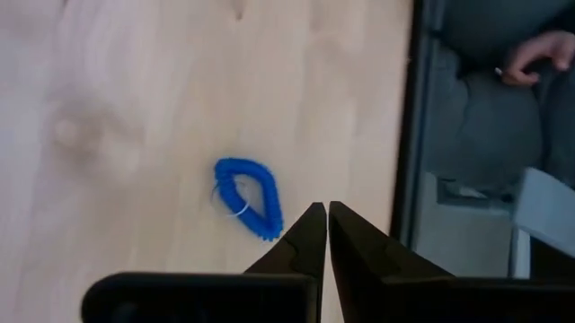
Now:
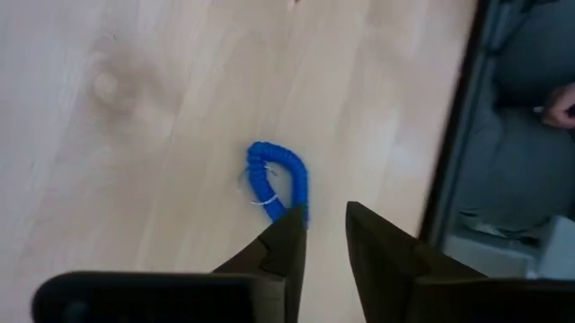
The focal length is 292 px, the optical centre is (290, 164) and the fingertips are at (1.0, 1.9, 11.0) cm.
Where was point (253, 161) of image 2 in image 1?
[221, 177]
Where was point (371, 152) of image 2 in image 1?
[333, 147]
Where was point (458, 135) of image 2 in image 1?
[416, 116]
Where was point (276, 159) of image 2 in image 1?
[242, 171]
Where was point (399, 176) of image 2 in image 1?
[364, 163]
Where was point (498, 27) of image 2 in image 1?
[436, 9]
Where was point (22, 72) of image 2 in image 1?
out of view
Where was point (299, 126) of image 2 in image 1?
[260, 137]
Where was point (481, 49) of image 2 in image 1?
[424, 32]
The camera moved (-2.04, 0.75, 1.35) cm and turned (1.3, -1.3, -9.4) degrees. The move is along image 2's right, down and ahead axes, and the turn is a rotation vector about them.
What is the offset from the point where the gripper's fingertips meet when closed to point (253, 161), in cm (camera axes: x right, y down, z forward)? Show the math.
Match in image 1: (221, 177)
Lens distortion: small
Without the rotation = (221, 177) rotated by (-1.3, 1.3, 9.4) degrees = (226, 173)
Parallax in x = 226 - 253 = -27 px
Pixels from centre = 226 - 290 = -64 px
Depth = (focal length * move right - pixels from centre * move ahead) / parallax = (292 * (-2.04) - (-64) * 1.35) / (-27) = (-595.68 - (-86.4)) / (-27) = -509.28 / (-27) = 18.9 cm
Right of the camera = (x - centre x) * depth / focal length = (253 - 290) * 18.9 / 292 = -2.4 cm
Down from the camera = (y - centre y) * depth / focal length = (161 - 164) * 18.9 / 292 = -0.2 cm
Offset = (right, down, depth) - fingertips = (-2.4, -0.2, 18.9) - (1.0, 1.9, 11.0) = (-3.4, -2.1, 7.9) cm
Between the fingers? no
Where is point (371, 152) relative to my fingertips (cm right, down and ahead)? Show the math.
Match in image 1: (333, 147)
Lens distortion: small
Without the rotation = (333, 147) rotated by (-1.3, 1.3, 9.4) degrees = (341, 161)
Parallax in x = 341 - 371 = -30 px
Pixels from centre = 341 - 290 = 51 px
Depth = (focal length * move right - pixels from centre * move ahead) / parallax = (292 * (-2.04) - 51 * 1.35) / (-30) = (-595.68 - 68.85) / (-30) = -664.53 / (-30) = 22.2 cm
Right of the camera = (x - centre x) * depth / focal length = (371 - 290) * 22.2 / 292 = 6.2 cm
Down from the camera = (y - centre y) * depth / focal length = (152 - 164) * 22.2 / 292 = -0.9 cm
Offset = (right, down, depth) - fingertips = (6.2, -0.9, 22.2) - (1.0, 1.9, 11.0) = (5.2, -2.8, 11.2) cm
Between the fingers? no
